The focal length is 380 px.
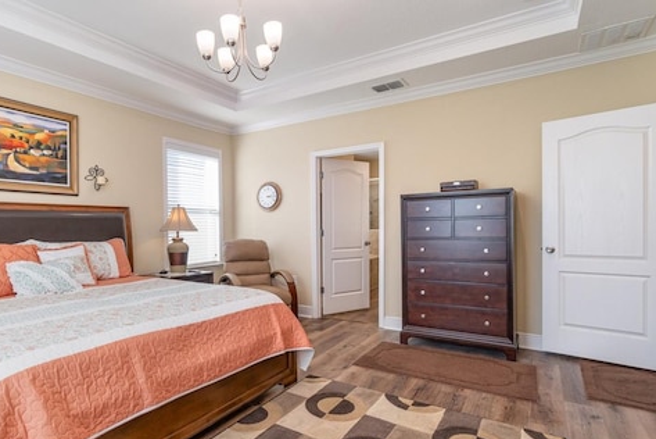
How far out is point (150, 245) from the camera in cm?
417

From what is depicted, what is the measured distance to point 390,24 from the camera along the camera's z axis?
10.8 ft

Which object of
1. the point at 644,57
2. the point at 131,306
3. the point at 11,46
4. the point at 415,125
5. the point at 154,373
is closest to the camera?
the point at 154,373

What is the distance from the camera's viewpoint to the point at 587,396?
8.93 ft

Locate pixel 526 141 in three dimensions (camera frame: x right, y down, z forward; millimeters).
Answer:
(1802, -711, 3834)

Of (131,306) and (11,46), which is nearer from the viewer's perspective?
(131,306)

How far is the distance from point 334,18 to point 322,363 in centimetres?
281

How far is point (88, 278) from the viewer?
2847mm

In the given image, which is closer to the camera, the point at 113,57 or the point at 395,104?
the point at 113,57

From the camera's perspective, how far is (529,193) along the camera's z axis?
150 inches

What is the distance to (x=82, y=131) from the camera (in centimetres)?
355

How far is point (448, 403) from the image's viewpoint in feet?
8.31

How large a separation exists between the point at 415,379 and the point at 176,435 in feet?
5.95

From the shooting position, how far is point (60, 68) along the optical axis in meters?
3.21

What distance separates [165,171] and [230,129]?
1.31m

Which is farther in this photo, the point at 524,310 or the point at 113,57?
the point at 524,310

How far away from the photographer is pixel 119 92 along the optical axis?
383 centimetres

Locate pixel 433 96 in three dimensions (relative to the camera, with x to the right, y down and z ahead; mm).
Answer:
(1064, -1270, 4227)

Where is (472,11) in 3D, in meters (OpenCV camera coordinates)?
(1.07, -1.58, 3.18)

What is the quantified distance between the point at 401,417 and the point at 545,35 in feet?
9.92

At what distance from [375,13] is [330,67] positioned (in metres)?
0.97

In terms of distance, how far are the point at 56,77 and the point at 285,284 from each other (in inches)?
130

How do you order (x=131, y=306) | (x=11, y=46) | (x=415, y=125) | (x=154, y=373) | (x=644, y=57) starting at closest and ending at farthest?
(x=154, y=373)
(x=131, y=306)
(x=11, y=46)
(x=644, y=57)
(x=415, y=125)
